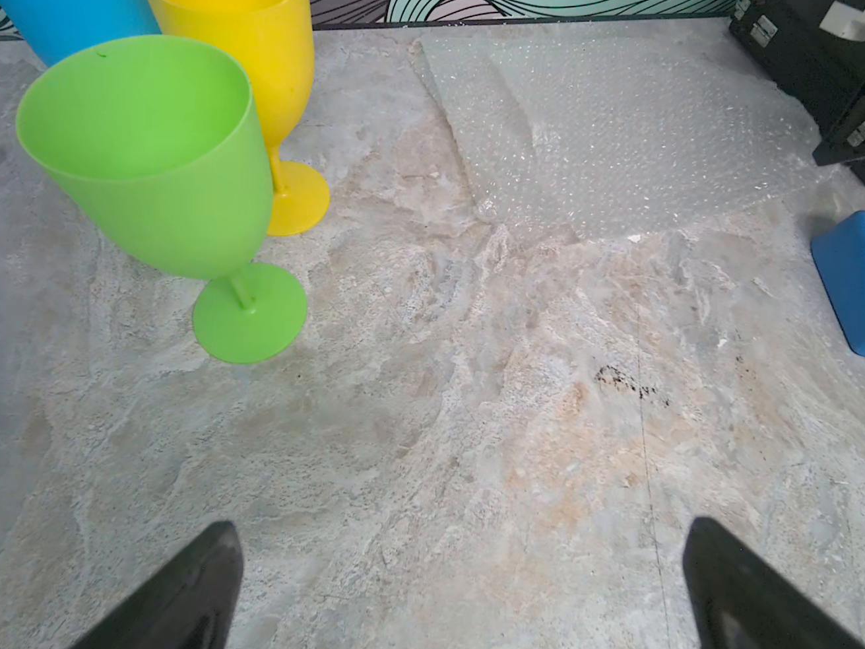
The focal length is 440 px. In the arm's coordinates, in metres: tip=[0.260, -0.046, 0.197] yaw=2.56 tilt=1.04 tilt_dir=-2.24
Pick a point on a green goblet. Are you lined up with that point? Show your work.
Green goblet: pixel (138, 120)
Going straight down, the gripper lands at: (417, 562)
Offset right in the picture ≈ -0.147 m
Offset up in the picture ≈ 0.165 m
Picture right, in the arm's axes = (cos(yaw), sin(yaw)) = (cos(2.56), sin(2.56)) = (-0.836, 0.549)
Picture up, in the arm's axes = (-sin(yaw), cos(yaw)) = (-0.549, -0.836)
Move = offset right × picture right + offset up × picture up = -0.147 × (-0.836, 0.549) + 0.165 × (-0.549, -0.836) = (0.032, -0.219) m
Target = tip + move = (0.260, -0.046) + (0.032, -0.219) = (0.292, -0.265) m
Distance to move = √(0.032² + (-0.219)²) = 0.221 m
Lined up (within 0.02 m)? 0.221 ≥ 0.02, so no
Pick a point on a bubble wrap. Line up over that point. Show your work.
Bubble wrap: pixel (613, 136)
Going straight down, the gripper lands at: (417, 562)
Offset right in the picture ≈ 0.185 m
Offset up in the picture ≈ 0.354 m
Picture right, in the arm's axes = (cos(yaw), sin(yaw)) = (cos(2.56), sin(2.56)) = (-0.836, 0.549)
Picture up, in the arm's axes = (-sin(yaw), cos(yaw)) = (-0.549, -0.836)
Move = offset right × picture right + offset up × picture up = 0.185 × (-0.836, 0.549) + 0.354 × (-0.549, -0.836) = (-0.349, -0.194) m
Target = tip + move = (0.260, -0.046) + (-0.349, -0.194) = (-0.089, -0.240) m
Distance to move = √((-0.349)² + (-0.194)²) = 0.399 m
Lined up before moving (within 0.02 m)? 0.399 ≥ 0.02, so no
